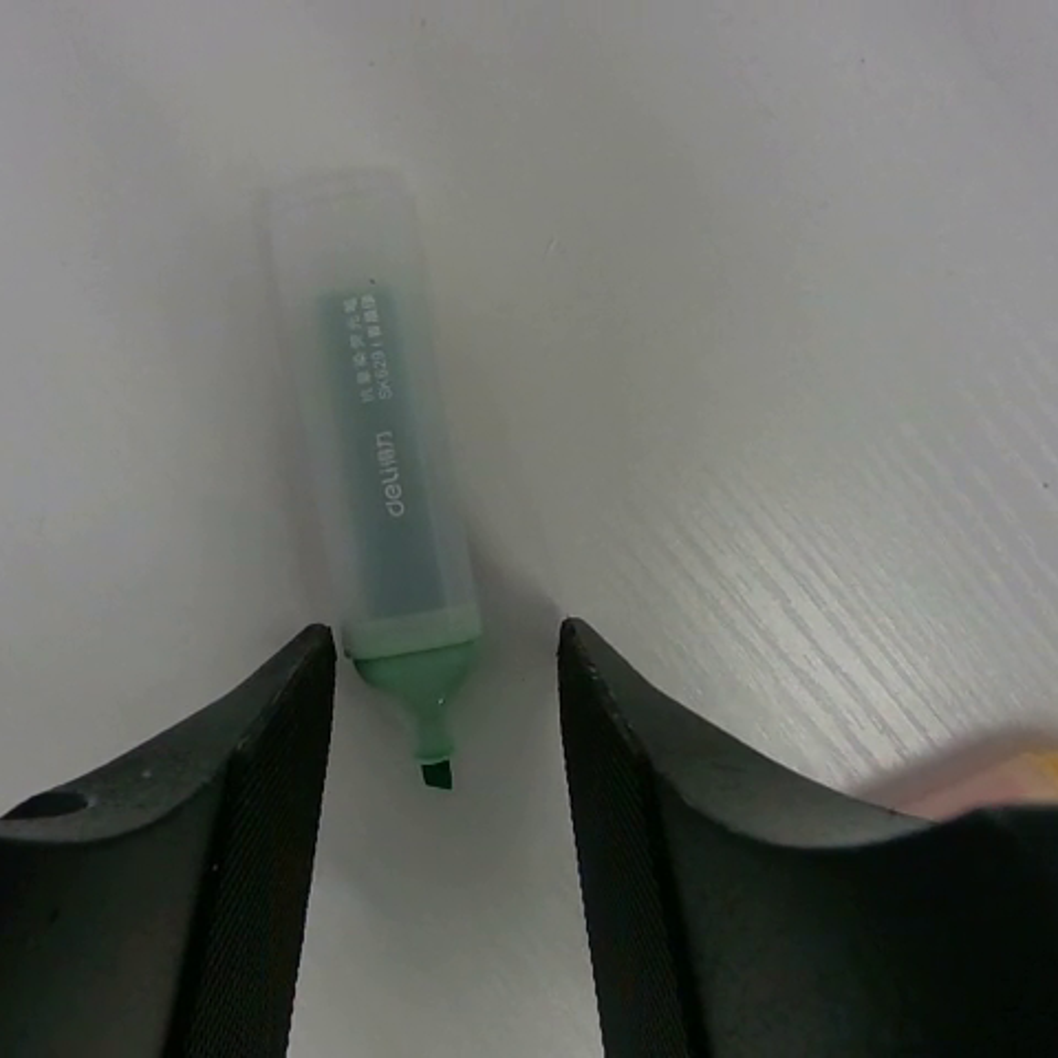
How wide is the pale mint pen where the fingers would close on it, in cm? It measures about 2.3 cm.
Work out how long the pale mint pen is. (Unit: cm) I'd put the pale mint pen at 10.6 cm.
